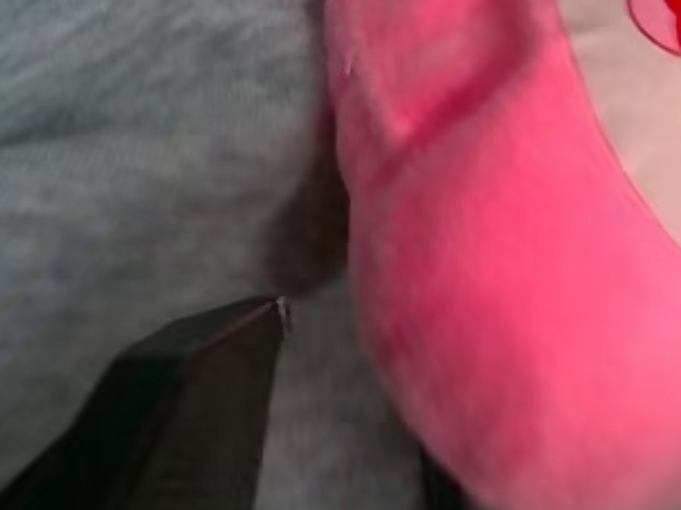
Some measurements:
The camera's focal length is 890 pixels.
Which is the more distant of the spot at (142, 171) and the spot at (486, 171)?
spot at (142, 171)
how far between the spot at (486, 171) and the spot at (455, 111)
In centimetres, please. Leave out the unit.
1.0
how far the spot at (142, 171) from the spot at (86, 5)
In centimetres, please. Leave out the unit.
2.8
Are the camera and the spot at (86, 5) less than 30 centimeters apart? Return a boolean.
True
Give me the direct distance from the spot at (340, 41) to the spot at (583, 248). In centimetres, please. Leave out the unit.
4.3
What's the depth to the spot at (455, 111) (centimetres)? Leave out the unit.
9.9
